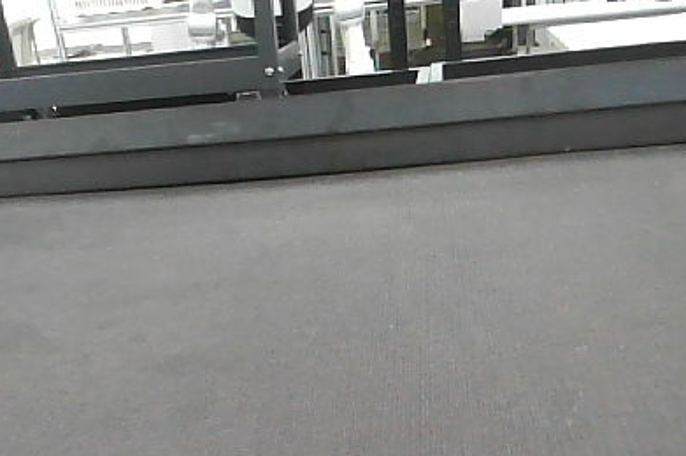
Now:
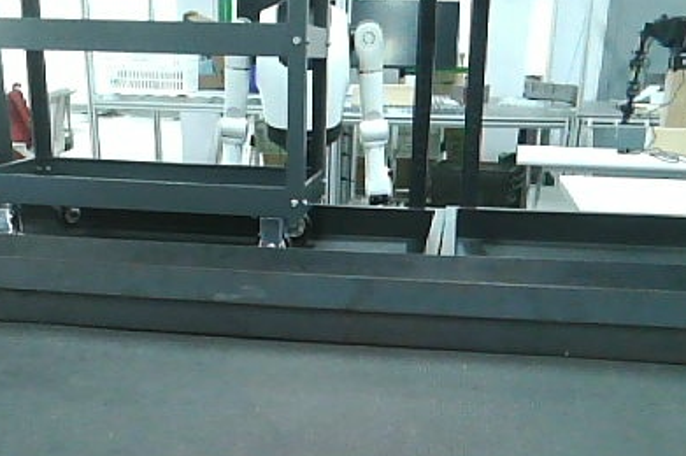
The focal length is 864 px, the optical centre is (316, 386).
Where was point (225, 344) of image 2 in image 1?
[206, 189]
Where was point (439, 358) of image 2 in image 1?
[432, 171]
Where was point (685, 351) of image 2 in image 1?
out of view
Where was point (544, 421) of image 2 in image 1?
[548, 205]
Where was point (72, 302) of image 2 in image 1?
[42, 168]
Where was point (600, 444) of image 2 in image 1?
[610, 214]
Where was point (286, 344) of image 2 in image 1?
[270, 181]
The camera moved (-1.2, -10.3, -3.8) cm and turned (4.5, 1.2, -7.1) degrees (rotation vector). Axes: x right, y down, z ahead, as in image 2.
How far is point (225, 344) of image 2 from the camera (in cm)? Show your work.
Same point in image 1: (206, 189)
Lens distortion: small
Corrected for the turn = (206, 189) rotated by (-4.5, -1.2, 7.1) degrees = (210, 246)
Shift in y = 246 − 344 = -98 px
Pixels from centre = 246 − 386 = -140 px
Depth = (focal length × move down − pixels from centre × move ahead) / shift = (864 × (-10.3) − (-140) × (-3.8)) / (-98) = (-8899.2 − 532) / (-98) = -9431.2 / (-98) = 96.2 cm
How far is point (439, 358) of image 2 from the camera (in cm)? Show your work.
Same point in image 1: (432, 171)
Lens distortion: small
Corrected for the turn = (432, 171) rotated by (-4.5, -1.2, 7.1) degrees = (433, 257)
Shift in y = 257 − 358 = -101 px
Pixels from centre = 257 − 386 = -129 px
Depth = (focal length × move down − pixels from centre × move ahead) / shift = (864 × (-10.3) − (-129) × (-3.8)) / (-101) = (-8899.2 − 490.2) / (-101) = -9389.4 / (-101) = 93.0 cm
